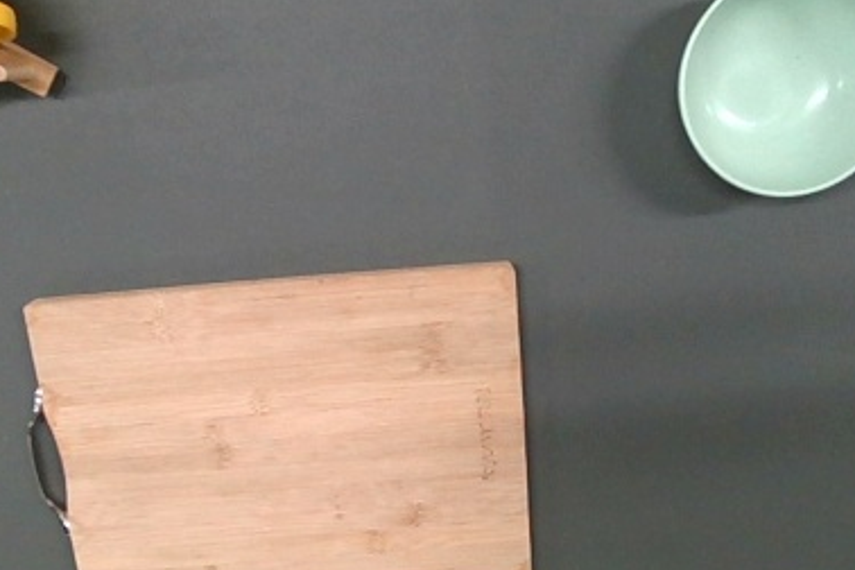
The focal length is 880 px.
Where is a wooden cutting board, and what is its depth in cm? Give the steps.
Location: (290, 437)
Edge pixels: (62, 455), (523, 423)
Apparent size = √((523 - 62)² + (455 - 423)²) = 462 px
True size ≈ 32.5 cm
Depth = focal length × true size / apparent size = 880 × 32.5 / 462 = 61.9 cm
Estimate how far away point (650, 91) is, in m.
0.565
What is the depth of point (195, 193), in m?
0.580
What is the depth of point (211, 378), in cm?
60.1
